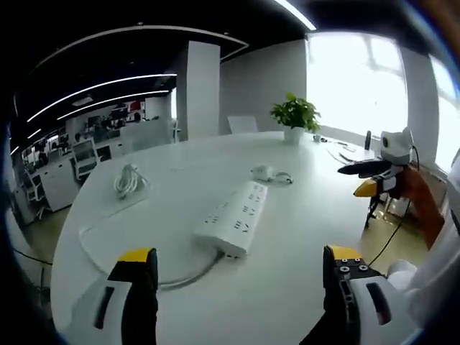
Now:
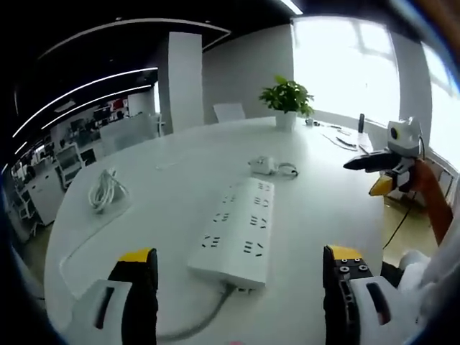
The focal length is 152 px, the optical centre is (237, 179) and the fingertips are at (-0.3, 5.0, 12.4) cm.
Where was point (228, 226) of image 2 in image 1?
[225, 211]
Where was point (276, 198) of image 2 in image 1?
[267, 197]
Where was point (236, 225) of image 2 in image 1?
[231, 210]
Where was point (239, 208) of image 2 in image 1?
[236, 200]
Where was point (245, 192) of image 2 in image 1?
[243, 190]
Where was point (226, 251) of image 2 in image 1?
[222, 225]
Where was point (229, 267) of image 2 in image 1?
[222, 235]
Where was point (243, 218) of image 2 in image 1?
[237, 206]
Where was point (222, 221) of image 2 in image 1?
[222, 207]
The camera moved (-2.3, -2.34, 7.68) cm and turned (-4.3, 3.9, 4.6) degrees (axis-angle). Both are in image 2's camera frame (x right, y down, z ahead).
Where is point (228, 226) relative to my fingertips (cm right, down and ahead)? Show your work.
Match in image 1: (225, 211)
Lens distortion: too large to triangulate
Estimated depth ≈ 19.3 cm
Right of the camera ≈ -1.2 cm
Down from the camera ≈ 6.2 cm
From the fingertips = (right, down, depth) − fingertips = (-1.2, 6.2, 19.3) − (-0.3, 5.0, 12.4) = (-0.9, 1.2, 6.9) cm
Would closing now pinch that exact spot? no
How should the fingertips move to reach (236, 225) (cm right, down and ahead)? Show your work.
Match in image 1: (231, 210)
Lens distortion: small
With the camera's turn undone = (231, 210) rotated by (4.3, -3.9, -4.6) degrees = (223, 199)
Shift in y = 199 − 225 = -26 px
Pixels from centre = 199 − 179 = 20 px
Depth = (focal length × move down − pixels from centre × move ahead) ÷ shift = (152 × (-2.34) − 20 × 7.68) ÷ (-26) = (-355.68 − 153.6) ÷ (-26) = -509.28 ÷ (-26) = 19.6 cm
Right of the camera ≈ -0.1 cm
Down from the camera ≈ 6.1 cm
From the fingertips = (right, down, depth) − fingertips = (-0.1, 6.1, 19.6) − (-0.3, 5.0, 12.4) = (0.2, 1.1, 7.2) cm
Would closing now pinch that exact spot? no
